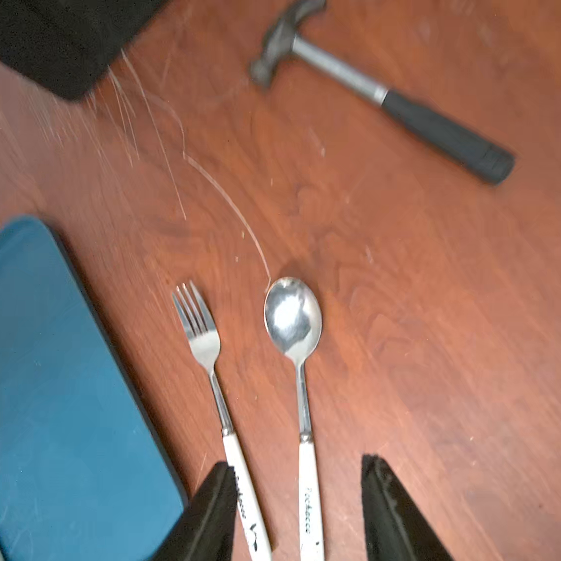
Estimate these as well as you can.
Does the end effector need a leftward or rightward shift to align with the blue tray @ [3, 348]?
left
From where this photo was taken, how far away is the blue tray @ [3, 348]? (in mm)
272
Are my finger tips less than 70 mm off from the spoon @ [293, 313]? Write 1 for yes and 0 for no.
0
